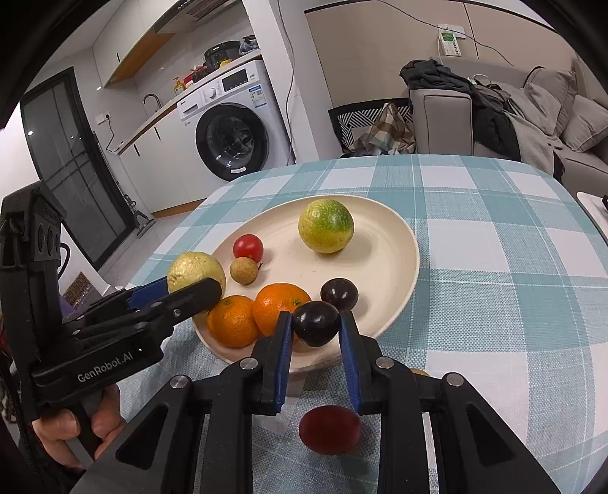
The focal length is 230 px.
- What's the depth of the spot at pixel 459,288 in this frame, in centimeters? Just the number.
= 15.3
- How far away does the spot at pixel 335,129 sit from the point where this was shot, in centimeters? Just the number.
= 140.0
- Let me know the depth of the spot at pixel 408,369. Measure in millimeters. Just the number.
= 71
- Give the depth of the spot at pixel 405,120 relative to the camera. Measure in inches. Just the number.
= 49.9
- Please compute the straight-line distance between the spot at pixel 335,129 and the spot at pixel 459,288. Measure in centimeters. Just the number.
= 155.7
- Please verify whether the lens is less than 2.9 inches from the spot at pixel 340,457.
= no
